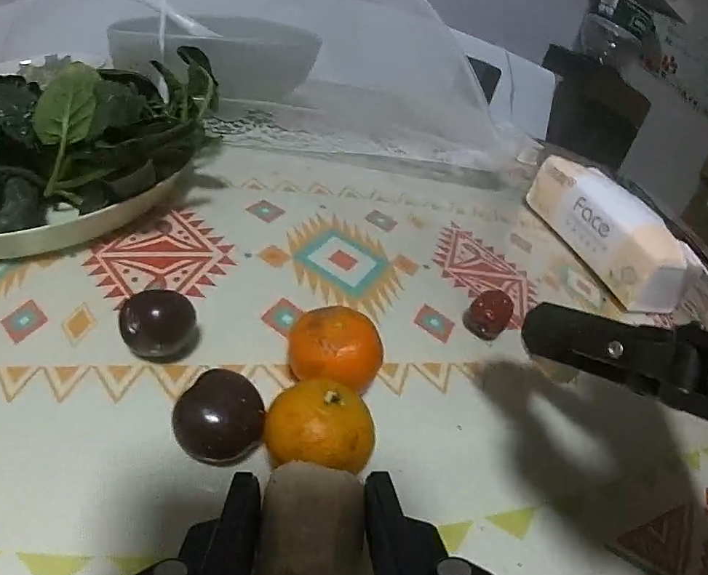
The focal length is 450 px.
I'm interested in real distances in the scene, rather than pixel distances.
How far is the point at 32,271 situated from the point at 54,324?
0.136 feet

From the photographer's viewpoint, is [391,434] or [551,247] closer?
[391,434]

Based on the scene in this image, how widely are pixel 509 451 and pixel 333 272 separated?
0.380 ft

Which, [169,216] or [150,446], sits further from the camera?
[169,216]

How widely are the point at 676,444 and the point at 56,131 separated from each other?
14.29 inches

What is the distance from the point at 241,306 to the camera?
0.601ft

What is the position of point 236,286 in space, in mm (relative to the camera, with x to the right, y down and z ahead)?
(-51, -1, 192)

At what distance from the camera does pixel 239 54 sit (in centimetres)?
27.5

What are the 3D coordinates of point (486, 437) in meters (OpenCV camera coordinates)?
(0.053, 0.057, 0.164)

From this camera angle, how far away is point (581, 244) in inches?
12.48

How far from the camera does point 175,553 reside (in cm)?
10.0

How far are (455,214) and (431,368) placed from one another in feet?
0.528

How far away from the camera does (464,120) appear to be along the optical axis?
13.59 inches

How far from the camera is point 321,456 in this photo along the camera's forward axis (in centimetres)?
11.0

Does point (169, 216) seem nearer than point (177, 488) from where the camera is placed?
No

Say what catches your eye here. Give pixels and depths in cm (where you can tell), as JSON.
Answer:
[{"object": "tissue pack", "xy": [607, 233], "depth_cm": 29.3}, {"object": "mesh food cover", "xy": [170, 22]}]

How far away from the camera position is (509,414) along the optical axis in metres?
0.177

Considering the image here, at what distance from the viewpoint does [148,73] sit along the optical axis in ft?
0.718
